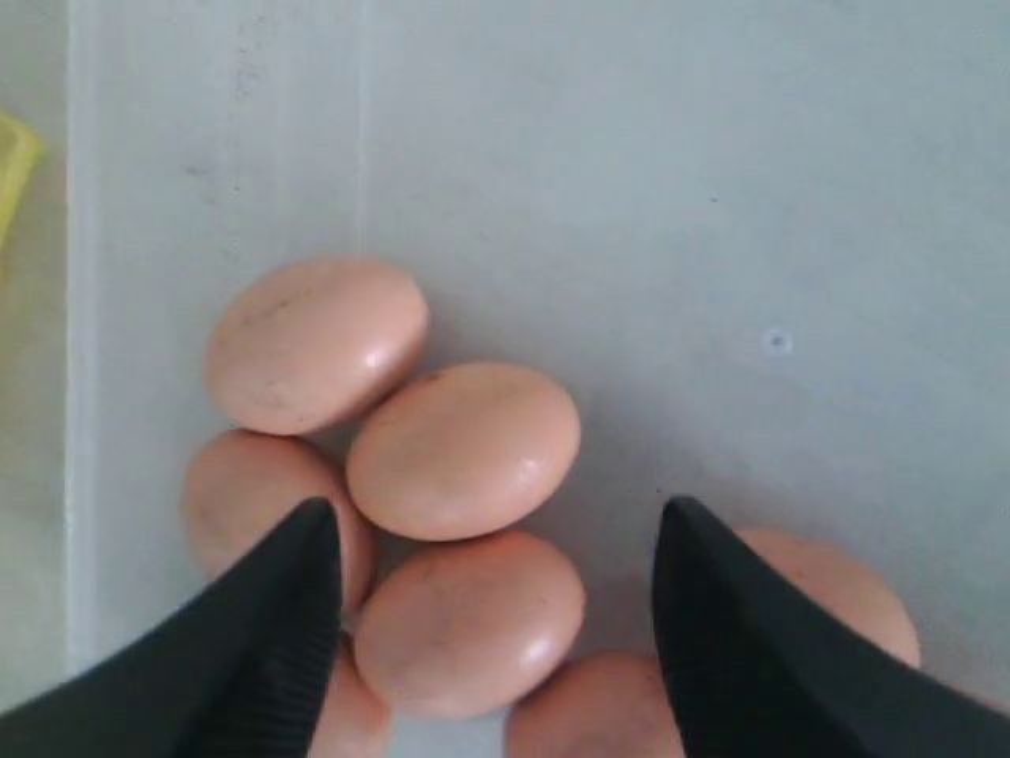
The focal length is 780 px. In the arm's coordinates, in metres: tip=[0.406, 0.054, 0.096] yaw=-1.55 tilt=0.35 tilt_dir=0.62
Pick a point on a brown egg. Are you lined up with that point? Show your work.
Brown egg: at (475, 619)
Spot straight below the gripper: (541, 479)
Error right in the picture ≈ -0.013 m
Error up in the picture ≈ -0.029 m
Picture right, in the arm's axes = (cos(yaw), sin(yaw)) = (cos(-1.55), sin(-1.55)) = (0.021, -1.000)
Picture up, in the arm's axes = (-sin(yaw), cos(yaw)) = (1.000, 0.021)
Move = error right · picture right + error up · picture up = -0.013 · (0.021, -1.000) + (-0.029) · (1.000, 0.021) = (-0.029, 0.012) m
Goal = tip + move = (0.406, 0.054) + (-0.029, 0.012) = (0.377, 0.066) m
Distance to move = √((-0.029)² + 0.012²) = 0.031 m
Lined up (within 0.02 m)? 0.031 ≥ 0.02, so no
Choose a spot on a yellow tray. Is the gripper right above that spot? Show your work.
Yellow tray: at (26, 141)
Spot straight below the gripper: (541, 479)
Error right in the picture ≈ -0.148 m
Error up in the picture ≈ 0.078 m
Picture right, in the arm's axes = (cos(yaw), sin(yaw)) = (cos(-1.55), sin(-1.55)) = (0.021, -1.000)
Picture up, in the arm's axes = (-sin(yaw), cos(yaw)) = (1.000, 0.021)
Move = error right · picture right + error up · picture up = -0.148 · (0.021, -1.000) + 0.078 · (1.000, 0.021) = (0.075, 0.150) m
Goal = tip + move = (0.406, 0.054) + (0.075, 0.150) = (0.481, 0.204) m
Distance to move = √(0.075² + 0.150²) = 0.168 m
Lined up (within 0.02 m)? 0.168 ≥ 0.02, so no
